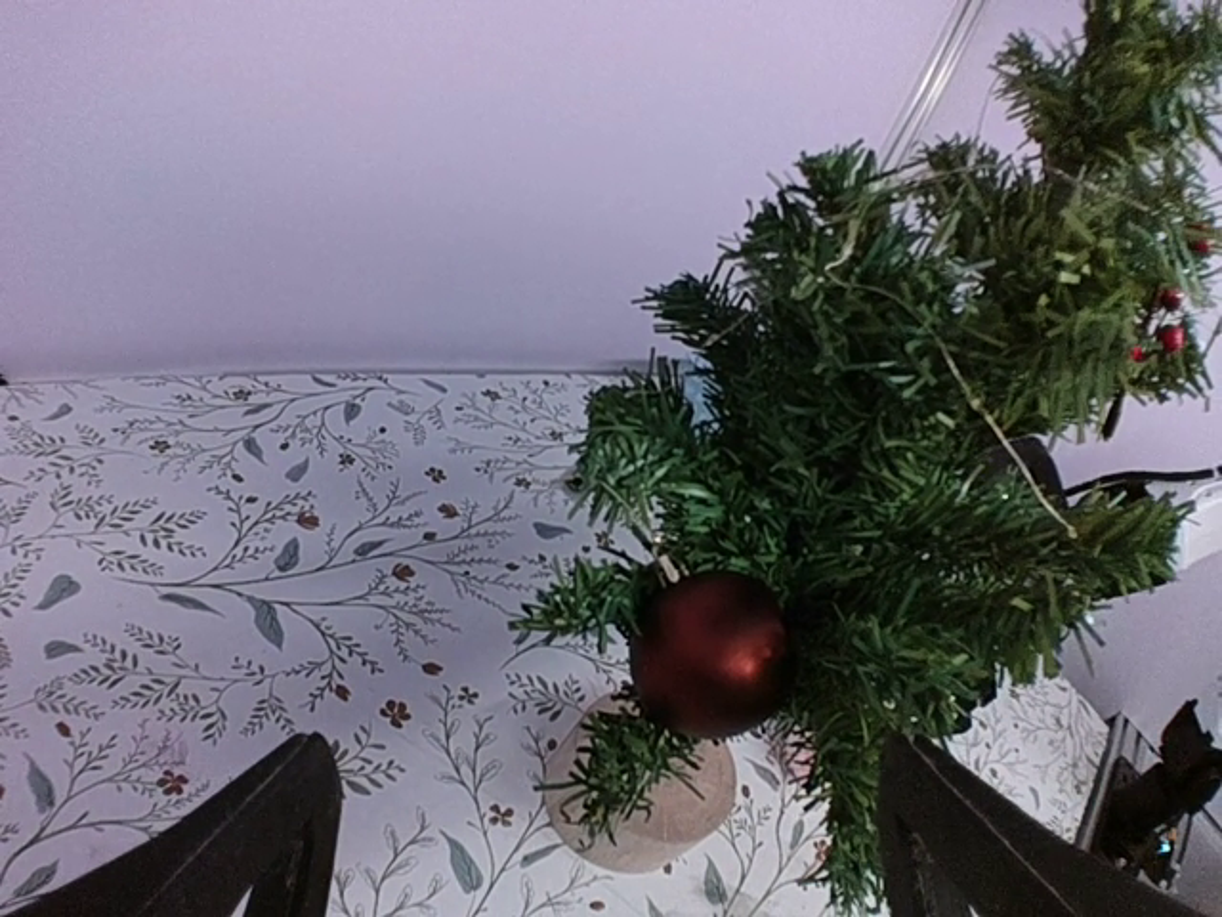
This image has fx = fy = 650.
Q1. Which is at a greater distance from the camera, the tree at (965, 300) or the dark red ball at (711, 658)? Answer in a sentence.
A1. Of the tree at (965, 300) and the dark red ball at (711, 658), the one farther from the camera is the dark red ball.

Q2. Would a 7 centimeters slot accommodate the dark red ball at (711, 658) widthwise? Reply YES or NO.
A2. YES

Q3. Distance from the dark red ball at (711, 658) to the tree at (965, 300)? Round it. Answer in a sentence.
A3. The segment joining the tree at (965, 300) and the dark red ball at (711, 658) has a length of 0.11 meters.

